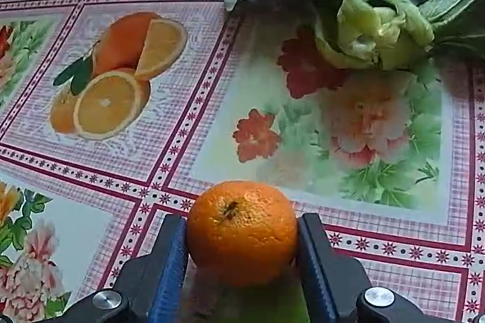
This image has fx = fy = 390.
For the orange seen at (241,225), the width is 3.3 centimeters.
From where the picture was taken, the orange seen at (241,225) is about 10.6 centimeters away.
